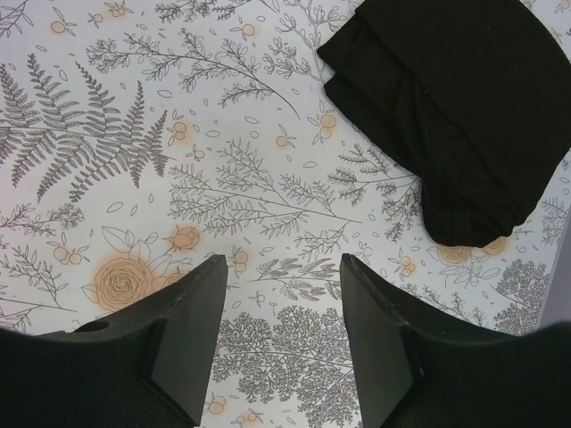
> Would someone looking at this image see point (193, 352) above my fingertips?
no
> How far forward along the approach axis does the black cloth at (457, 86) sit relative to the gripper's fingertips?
18.6 centimetres
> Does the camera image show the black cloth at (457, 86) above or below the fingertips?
above
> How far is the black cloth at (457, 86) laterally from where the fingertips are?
right: 14.2 centimetres
